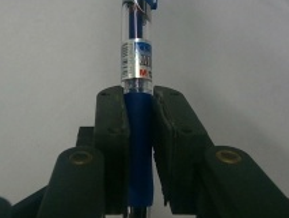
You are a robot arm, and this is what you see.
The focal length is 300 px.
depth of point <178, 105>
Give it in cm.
About 9.1 cm from the camera.
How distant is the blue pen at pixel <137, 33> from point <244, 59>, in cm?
approx 7.2 cm
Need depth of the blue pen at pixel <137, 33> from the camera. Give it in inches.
That's 3.8 in.
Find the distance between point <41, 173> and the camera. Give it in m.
The depth is 0.158 m.
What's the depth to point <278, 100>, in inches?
Depth: 5.6 in.
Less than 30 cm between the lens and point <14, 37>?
Yes
